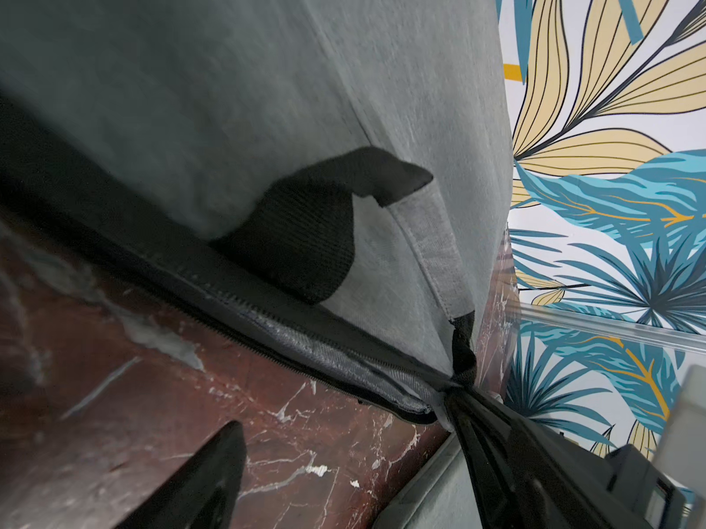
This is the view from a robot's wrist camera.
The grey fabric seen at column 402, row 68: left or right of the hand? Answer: Right
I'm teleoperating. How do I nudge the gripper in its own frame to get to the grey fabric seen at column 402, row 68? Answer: 13 millimeters right, then 103 millimeters up, then 111 millimeters forward
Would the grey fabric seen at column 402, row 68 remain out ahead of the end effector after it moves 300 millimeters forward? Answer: No
